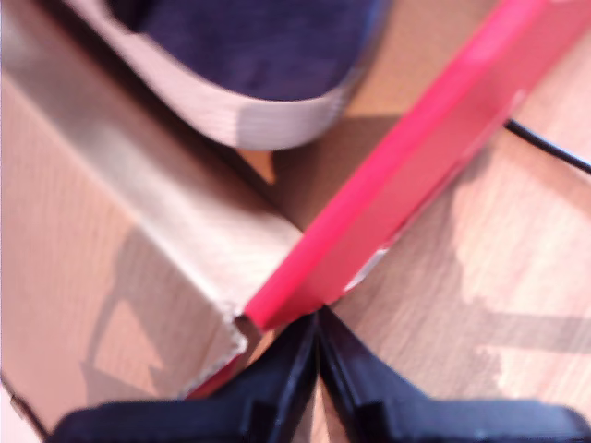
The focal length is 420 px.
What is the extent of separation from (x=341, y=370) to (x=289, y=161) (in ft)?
0.445

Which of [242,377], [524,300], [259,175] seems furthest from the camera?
[259,175]

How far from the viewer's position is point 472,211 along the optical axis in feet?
0.588

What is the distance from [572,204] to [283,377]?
0.143 metres

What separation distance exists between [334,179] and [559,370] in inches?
4.79

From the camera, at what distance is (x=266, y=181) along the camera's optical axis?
21.0cm

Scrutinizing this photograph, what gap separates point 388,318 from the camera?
0.186m

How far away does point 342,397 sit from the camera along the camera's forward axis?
86mm

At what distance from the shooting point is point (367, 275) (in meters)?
0.190

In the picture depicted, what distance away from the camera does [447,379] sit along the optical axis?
0.579 feet

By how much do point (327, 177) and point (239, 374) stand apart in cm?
12.6

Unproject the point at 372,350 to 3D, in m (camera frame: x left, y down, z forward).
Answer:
(-0.030, 0.054, 0.187)

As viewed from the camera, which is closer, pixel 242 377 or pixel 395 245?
pixel 242 377

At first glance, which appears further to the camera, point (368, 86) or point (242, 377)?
point (368, 86)

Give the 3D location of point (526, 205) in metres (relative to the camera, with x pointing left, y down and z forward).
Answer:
(-0.091, -0.010, 0.173)

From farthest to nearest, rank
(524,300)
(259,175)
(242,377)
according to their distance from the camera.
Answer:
(259,175)
(524,300)
(242,377)

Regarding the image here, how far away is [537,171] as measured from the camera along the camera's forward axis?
0.173 m

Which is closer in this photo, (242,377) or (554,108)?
(242,377)

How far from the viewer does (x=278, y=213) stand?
0.203 m

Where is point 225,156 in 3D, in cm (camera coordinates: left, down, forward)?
(4.2, -3.9, 21.9)

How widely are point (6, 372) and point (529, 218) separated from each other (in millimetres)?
271

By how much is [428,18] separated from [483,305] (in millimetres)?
130

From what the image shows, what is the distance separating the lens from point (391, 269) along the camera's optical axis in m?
0.188
